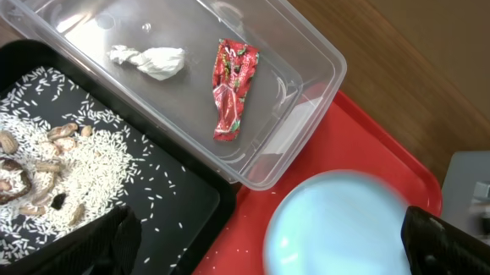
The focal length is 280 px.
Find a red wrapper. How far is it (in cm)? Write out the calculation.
Position in the image: (238, 56)
Opposite edges: (212, 87), (245, 95)
Size in pixels = sqrt((245 - 212)^2 + (95 - 87)^2) = 34 px
True size: about 4.2 cm
Distance from the camera = focal length * true size / size in pixels = 280 * 4.2 / 34 = 34.6 cm
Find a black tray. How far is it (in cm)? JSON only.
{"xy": [200, 207], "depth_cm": 31.8}
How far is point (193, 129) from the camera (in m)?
0.33
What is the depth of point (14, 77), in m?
0.27
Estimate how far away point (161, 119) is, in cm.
28.2
